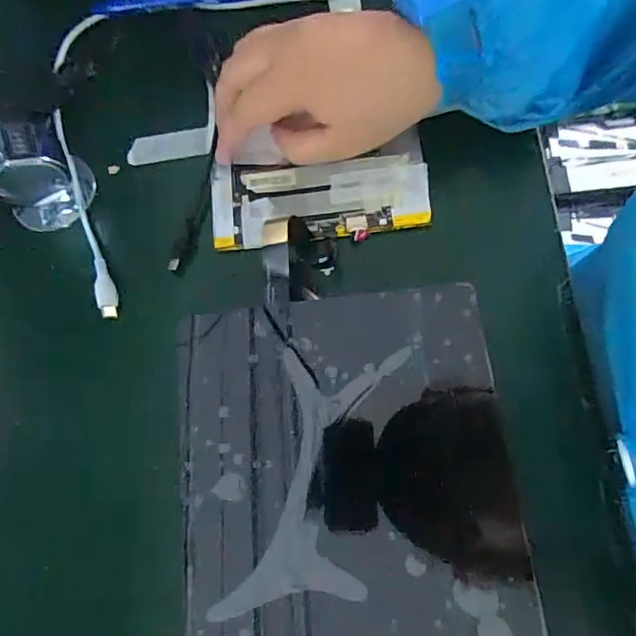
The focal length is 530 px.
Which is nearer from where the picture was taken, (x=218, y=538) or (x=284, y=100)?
(x=218, y=538)

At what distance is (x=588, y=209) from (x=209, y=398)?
801 mm

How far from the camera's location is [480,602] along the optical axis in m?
0.215

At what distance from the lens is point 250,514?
233mm

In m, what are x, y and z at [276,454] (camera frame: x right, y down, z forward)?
(-0.020, 0.065, 0.245)

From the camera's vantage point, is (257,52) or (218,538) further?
(257,52)

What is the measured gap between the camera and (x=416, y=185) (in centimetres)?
31.1

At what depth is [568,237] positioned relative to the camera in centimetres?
84.5

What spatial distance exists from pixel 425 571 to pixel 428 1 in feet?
0.871

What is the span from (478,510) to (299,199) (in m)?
0.194

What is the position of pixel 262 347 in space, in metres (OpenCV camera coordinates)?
(-0.028, 0.015, 0.261)

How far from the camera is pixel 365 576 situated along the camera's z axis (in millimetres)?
222

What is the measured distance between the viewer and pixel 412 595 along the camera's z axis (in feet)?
0.716

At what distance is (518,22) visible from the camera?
10.32 inches

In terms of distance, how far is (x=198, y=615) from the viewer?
221 millimetres

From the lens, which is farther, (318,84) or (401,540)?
(318,84)

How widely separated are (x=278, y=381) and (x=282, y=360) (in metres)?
0.010

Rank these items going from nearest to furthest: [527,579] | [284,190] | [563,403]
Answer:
1. [527,579]
2. [563,403]
3. [284,190]

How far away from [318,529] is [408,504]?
4.2cm

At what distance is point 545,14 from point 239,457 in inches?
10.02

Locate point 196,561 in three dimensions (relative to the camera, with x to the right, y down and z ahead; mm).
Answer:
(-55, 109, 229)

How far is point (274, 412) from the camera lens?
9.93 inches

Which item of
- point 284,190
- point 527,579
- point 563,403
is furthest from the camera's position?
point 284,190
